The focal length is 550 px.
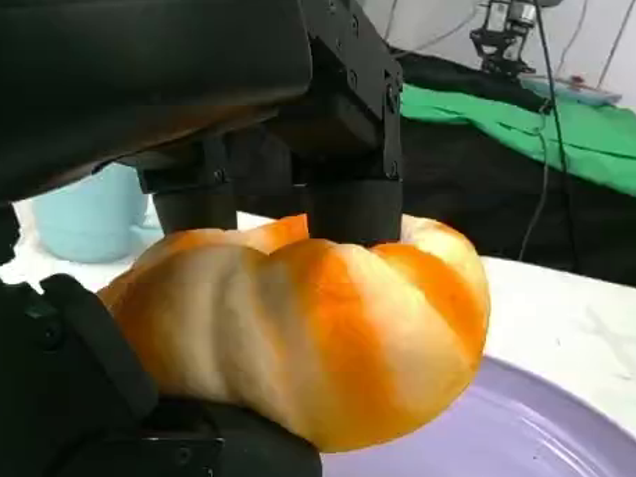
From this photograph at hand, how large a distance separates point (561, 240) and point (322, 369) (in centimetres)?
70.5

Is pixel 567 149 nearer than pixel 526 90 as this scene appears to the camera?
Yes

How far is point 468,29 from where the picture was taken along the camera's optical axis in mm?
1995

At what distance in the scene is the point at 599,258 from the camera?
0.727 m

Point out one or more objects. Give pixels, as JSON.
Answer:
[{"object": "roll", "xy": [315, 323]}]

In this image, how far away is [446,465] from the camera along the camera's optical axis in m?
0.256

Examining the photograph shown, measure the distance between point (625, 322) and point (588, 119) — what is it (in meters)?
0.662

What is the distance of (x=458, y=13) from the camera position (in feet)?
6.571

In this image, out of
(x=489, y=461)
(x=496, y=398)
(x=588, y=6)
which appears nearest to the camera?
(x=489, y=461)

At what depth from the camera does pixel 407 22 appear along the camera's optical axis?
2.071m

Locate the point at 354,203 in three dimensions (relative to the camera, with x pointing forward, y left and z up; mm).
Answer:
(133, -9, 9)

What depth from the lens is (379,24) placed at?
210.4cm

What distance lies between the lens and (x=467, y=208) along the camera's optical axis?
737 mm

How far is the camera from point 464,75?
108.9 centimetres

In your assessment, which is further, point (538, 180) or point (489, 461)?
point (538, 180)

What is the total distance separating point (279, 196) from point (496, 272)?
0.359 metres

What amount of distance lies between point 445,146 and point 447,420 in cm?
49.5

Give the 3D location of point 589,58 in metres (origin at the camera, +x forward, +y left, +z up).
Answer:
(1.913, -0.958, 0.638)
